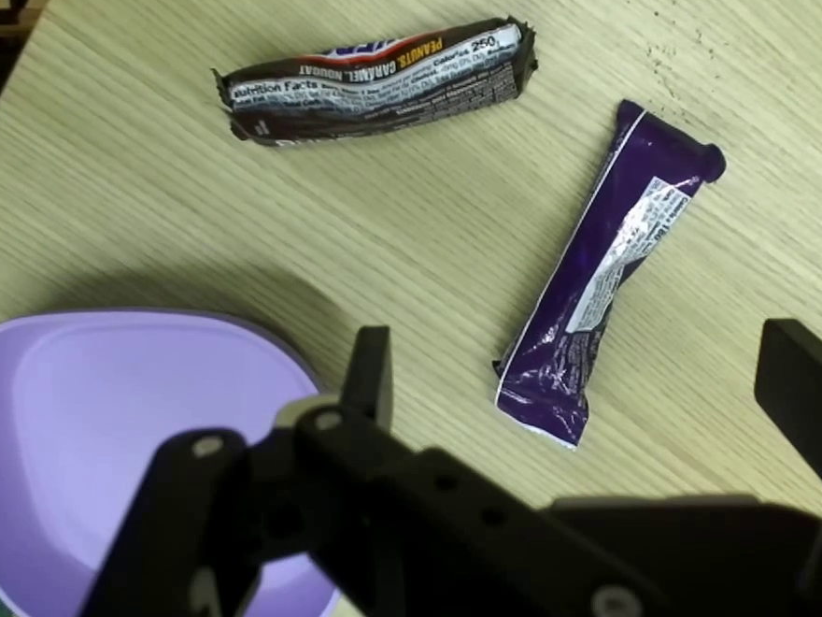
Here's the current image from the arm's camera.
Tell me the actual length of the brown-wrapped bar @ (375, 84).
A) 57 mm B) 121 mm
B)
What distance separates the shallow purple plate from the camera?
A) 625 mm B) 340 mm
B)
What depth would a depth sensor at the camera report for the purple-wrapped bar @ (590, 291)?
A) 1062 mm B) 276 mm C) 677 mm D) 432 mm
B)
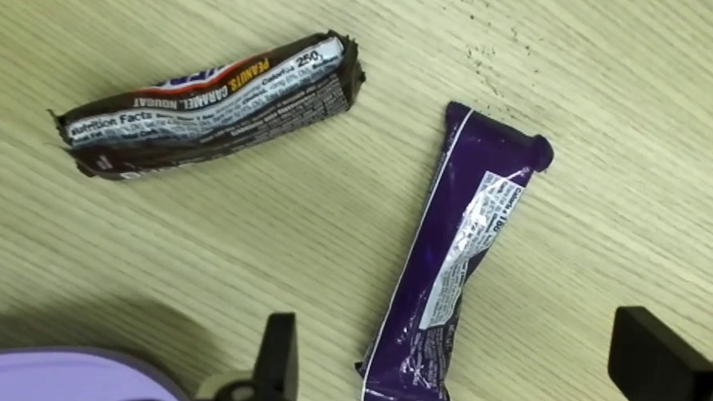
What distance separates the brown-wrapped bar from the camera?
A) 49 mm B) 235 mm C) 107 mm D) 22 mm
B)
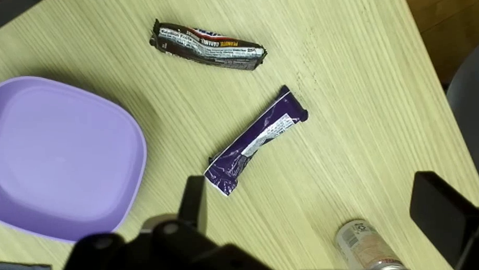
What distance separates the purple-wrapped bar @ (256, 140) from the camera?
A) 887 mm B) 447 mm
B)
